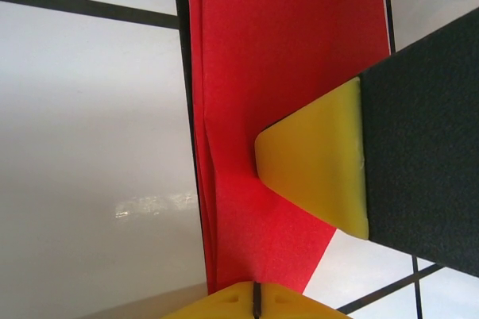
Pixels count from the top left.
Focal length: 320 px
The approach depth from the fingertips to the narrow layered red strip at (263, 87) is about 3.6 cm.
To face the narrow layered red strip at (263, 87) head-on, the hand should translate 0.2 cm to the right and 5.5 cm up.
